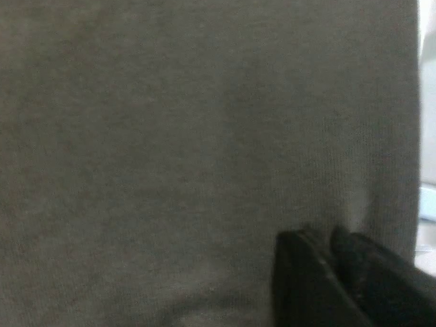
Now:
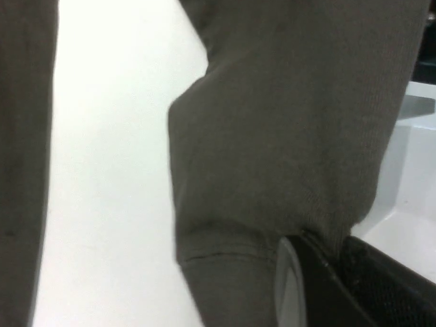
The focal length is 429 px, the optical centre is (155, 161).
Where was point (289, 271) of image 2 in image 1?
on the gripper
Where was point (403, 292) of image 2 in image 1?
on the gripper
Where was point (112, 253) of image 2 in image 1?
out of view
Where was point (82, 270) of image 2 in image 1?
out of view
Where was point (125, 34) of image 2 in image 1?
out of view
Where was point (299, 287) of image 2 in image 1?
on the gripper
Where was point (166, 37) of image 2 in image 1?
out of view
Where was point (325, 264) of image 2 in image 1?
on the gripper
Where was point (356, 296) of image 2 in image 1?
on the gripper
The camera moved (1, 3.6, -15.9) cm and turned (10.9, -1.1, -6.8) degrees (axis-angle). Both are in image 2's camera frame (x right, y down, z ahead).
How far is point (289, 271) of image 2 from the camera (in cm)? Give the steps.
In image 1: it moves with the camera, so can't triangulate
Depth by eye ≈ 10.4 cm
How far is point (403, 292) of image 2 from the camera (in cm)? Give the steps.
In image 1: it moves with the camera, so can't triangulate
Depth by eye ≈ 8.8 cm
